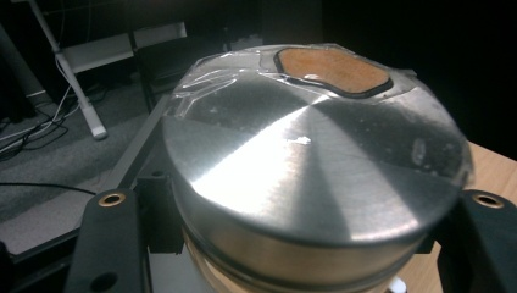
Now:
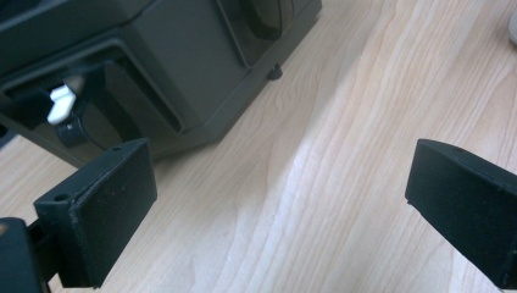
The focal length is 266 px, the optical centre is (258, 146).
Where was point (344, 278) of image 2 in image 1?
out of view
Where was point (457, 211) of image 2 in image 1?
on the gripper
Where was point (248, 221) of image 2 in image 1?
out of view
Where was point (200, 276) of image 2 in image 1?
out of view
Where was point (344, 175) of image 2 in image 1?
out of view
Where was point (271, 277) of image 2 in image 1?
out of view
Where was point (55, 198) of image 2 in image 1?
on the gripper
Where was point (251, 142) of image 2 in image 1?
out of view
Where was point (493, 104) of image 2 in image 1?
out of view
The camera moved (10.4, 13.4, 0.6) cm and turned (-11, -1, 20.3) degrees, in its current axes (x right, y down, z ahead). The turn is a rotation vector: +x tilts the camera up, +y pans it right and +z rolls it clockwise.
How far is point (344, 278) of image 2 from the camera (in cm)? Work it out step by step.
Same point in image 1: out of view, so can't triangulate
Depth by eye ≈ 16.5 cm
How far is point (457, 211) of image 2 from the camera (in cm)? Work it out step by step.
Same point in image 1: it moves with the camera, so can't triangulate
Depth by eye ≈ 7.8 cm
